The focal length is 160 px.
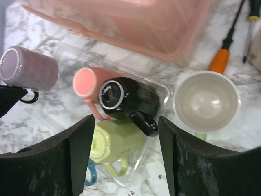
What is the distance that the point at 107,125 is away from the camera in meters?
0.28

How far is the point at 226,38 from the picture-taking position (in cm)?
28.0

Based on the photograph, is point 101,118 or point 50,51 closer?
point 101,118

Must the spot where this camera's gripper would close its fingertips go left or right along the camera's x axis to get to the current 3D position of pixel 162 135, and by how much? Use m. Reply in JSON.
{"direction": "right", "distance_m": 0.031}

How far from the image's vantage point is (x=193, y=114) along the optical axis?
0.29 m

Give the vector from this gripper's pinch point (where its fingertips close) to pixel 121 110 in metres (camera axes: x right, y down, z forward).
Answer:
(-0.010, -0.003, 0.101)

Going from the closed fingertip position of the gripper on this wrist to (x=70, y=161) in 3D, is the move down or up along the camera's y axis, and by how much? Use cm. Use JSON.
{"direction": "down", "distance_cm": 1.7}

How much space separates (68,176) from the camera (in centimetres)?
9.1

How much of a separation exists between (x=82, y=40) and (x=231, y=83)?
393 mm

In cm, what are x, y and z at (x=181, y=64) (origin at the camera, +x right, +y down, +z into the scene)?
(8.9, -6.3, 28.8)

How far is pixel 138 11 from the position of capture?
0.15 meters

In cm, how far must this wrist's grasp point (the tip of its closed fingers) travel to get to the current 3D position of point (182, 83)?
11.0

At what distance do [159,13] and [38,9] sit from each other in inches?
11.94

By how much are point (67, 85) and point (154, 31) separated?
14.35 inches

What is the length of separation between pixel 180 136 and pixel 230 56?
260 mm

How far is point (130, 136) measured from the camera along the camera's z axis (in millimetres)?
296

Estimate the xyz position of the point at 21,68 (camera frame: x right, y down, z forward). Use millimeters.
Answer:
(-219, -60, 314)

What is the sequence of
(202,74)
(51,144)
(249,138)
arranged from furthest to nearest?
(249,138) > (202,74) > (51,144)

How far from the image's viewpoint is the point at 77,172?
105 millimetres

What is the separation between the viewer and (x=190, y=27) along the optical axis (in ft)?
0.68

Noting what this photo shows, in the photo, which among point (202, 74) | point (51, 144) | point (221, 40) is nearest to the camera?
point (51, 144)

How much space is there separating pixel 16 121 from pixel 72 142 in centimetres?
60.9

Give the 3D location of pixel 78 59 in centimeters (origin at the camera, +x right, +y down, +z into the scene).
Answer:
(-15.3, -11.4, 45.4)

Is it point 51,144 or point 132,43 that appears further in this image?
point 132,43

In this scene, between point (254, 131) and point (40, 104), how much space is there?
1.837ft

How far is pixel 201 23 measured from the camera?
26.2 centimetres

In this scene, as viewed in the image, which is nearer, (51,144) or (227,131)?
(51,144)
